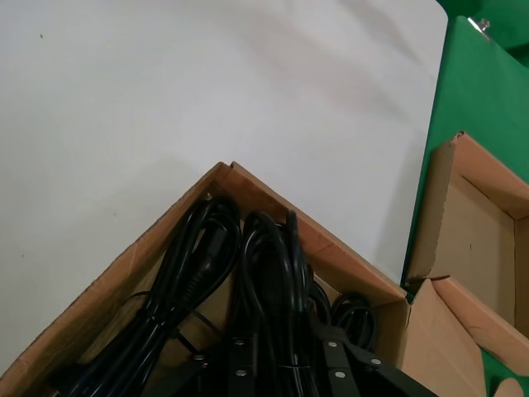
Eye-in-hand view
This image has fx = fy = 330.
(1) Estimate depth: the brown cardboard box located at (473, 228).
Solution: 44.0 cm
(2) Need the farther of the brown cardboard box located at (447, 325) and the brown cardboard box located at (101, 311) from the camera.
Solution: The brown cardboard box located at (447, 325)
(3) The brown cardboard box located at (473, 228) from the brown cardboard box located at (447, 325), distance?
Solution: 18.7 cm
